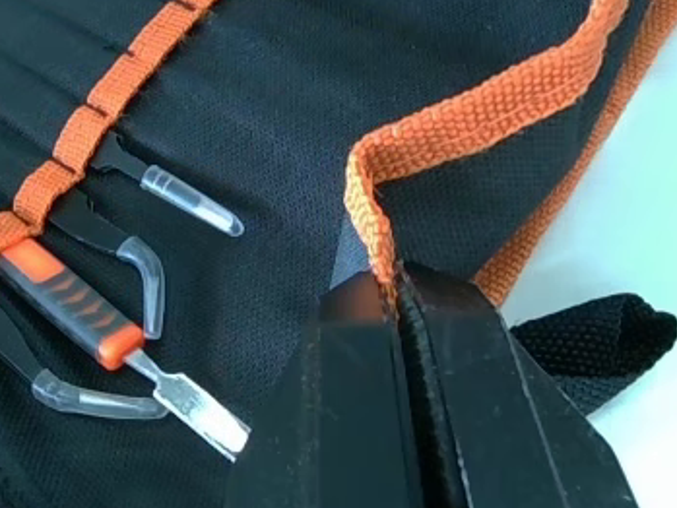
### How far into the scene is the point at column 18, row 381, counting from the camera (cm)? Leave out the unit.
14.6

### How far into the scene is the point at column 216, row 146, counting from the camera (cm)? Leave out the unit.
16.2

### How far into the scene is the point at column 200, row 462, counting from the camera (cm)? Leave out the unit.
13.8

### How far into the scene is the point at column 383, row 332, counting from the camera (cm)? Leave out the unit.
7.6

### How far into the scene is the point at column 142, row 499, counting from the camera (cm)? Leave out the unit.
13.5

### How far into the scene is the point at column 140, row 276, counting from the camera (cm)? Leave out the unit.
15.5

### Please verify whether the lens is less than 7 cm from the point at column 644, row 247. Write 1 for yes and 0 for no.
0

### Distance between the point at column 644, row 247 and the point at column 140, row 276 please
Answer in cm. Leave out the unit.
9.6

